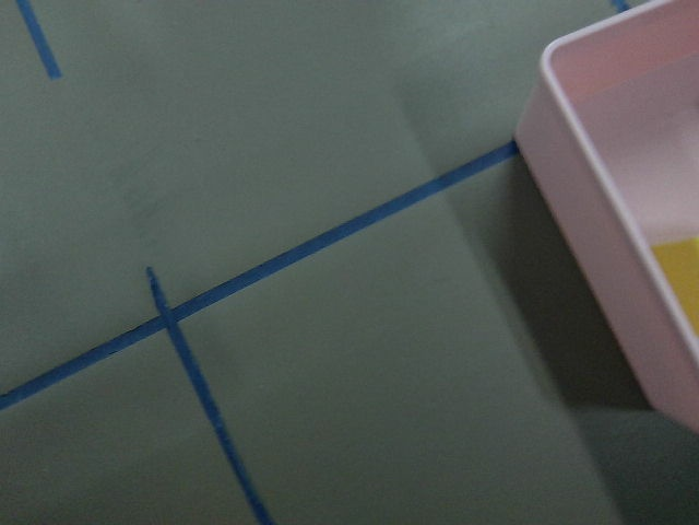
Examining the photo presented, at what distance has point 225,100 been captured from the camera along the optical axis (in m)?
0.377

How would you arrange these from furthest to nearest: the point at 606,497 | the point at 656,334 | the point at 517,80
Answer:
the point at 517,80 → the point at 606,497 → the point at 656,334

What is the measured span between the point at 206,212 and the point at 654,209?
31.5cm

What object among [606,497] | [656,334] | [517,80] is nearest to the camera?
[656,334]

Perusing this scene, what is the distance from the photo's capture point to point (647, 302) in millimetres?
272

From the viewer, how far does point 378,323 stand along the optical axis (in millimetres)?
355

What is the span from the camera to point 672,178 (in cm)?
35.1

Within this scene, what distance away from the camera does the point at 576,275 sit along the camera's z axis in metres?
0.350

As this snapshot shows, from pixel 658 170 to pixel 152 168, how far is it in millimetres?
361

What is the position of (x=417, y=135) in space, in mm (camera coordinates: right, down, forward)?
(49, -94, 366)

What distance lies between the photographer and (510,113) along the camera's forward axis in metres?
0.364

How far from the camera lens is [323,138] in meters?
0.370

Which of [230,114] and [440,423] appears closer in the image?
[440,423]

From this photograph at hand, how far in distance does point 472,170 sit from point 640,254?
0.450ft

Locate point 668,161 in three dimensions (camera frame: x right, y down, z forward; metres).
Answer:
(0.222, -0.072, 0.352)

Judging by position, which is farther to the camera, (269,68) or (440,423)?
(269,68)

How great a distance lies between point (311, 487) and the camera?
0.348 m

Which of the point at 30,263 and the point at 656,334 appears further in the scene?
the point at 30,263

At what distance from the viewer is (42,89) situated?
0.387m

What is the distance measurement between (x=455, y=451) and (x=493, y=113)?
0.238 meters

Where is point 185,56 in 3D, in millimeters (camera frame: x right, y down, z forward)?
(-124, -157, 382)

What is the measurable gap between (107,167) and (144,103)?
2.19 inches

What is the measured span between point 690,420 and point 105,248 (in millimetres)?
396
